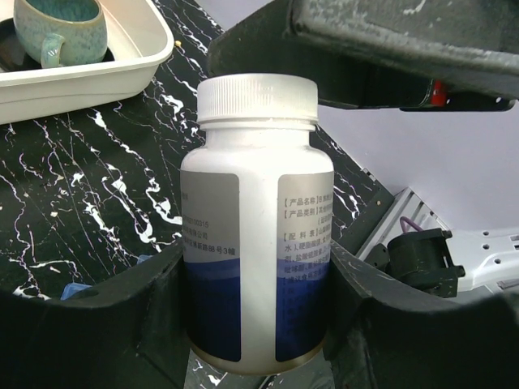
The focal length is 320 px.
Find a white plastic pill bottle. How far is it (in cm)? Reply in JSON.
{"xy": [256, 185], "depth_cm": 8.3}
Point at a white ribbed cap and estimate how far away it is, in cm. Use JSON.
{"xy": [237, 96], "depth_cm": 8.5}
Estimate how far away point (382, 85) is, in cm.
14.4
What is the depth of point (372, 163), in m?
0.706
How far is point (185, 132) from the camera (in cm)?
49.4
